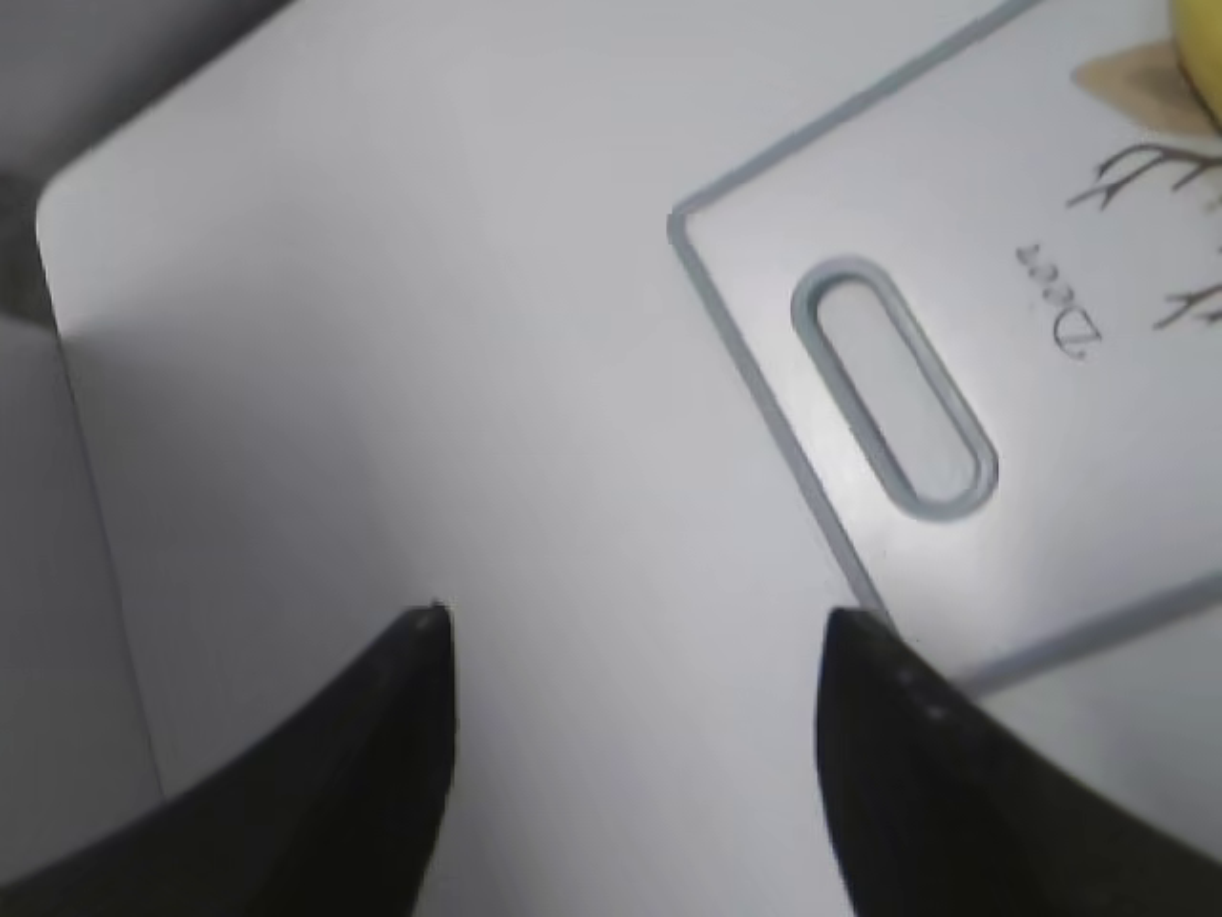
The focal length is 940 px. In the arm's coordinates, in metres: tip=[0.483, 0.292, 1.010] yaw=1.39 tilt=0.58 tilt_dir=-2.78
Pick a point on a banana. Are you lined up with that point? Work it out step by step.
Banana: pixel (1203, 42)
Going straight down, the gripper lands at: (826, 588)
Error right in the image ≈ 0.121 m
Error up in the image ≈ 0.175 m
Image right, in the arm's axes = (cos(yaw), sin(yaw)) = (cos(1.39), sin(1.39)) = (0.180, 0.984)
Image up, in the arm's axes = (-sin(yaw), cos(yaw)) = (-0.984, 0.180)
Move = error right × image right + error up × image up = 0.121 × (0.180, 0.984) + 0.175 × (-0.984, 0.180) = (-0.150, 0.151) m
New position = tip + move = (0.483, 0.292) + (-0.150, 0.151) = (0.333, 0.443) m
Distance to move = √((-0.150)² + 0.151²) = 0.213 m
Lined up (within 0.02 m)? 0.213 ≥ 0.02, so no
